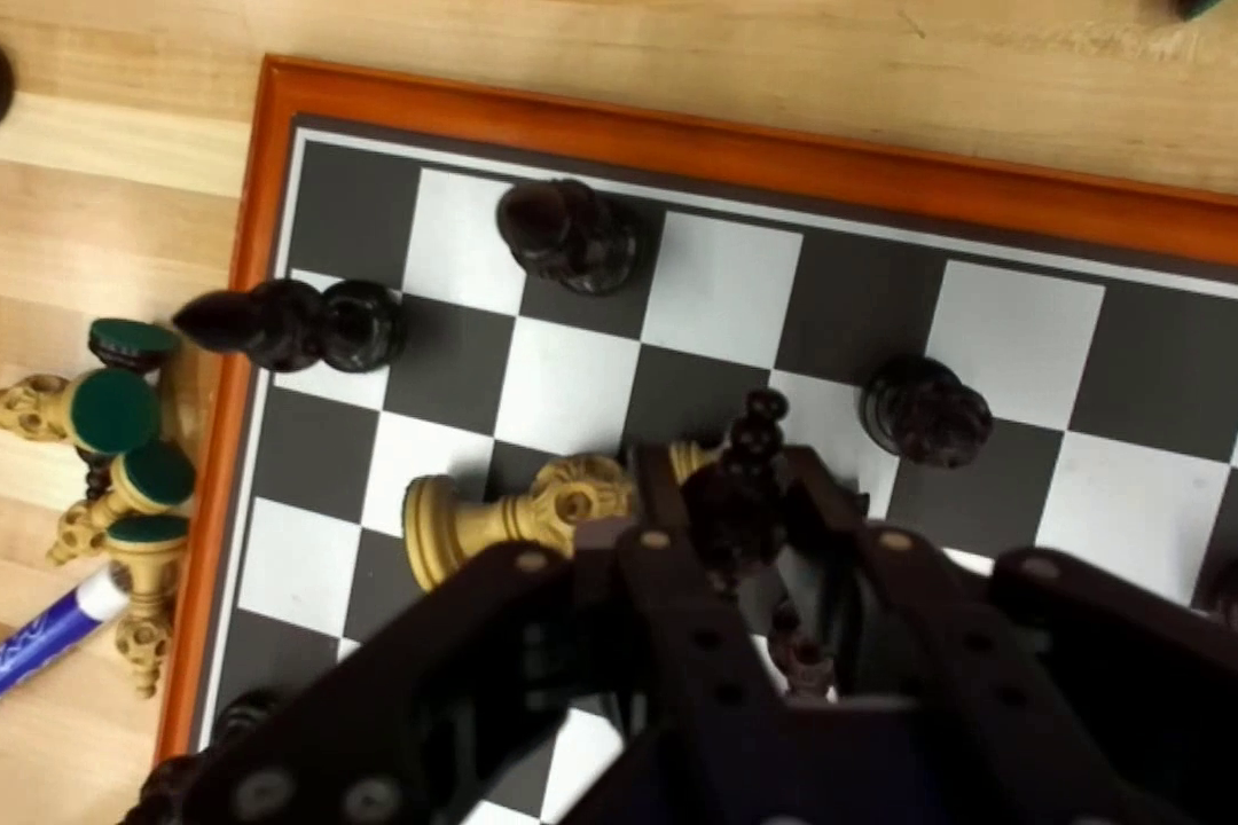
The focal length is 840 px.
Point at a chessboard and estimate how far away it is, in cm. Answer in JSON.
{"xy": [1104, 296], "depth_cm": 22.4}
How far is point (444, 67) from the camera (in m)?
0.279
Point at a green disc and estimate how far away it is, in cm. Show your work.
Pixel: (115, 402)
Edges: (97, 372), (130, 450)
Apparent size = √((130 − 97)² + (450 − 372)²) = 85 px
Physical size ≈ 2.8 cm
Depth = focal length × physical size ÷ apparent size = 840 × 2.8 ÷ 85 = 27.7 cm
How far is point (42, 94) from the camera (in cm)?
31.6
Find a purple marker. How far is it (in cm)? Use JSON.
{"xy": [95, 603], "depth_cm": 30.4}
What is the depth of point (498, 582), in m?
0.113
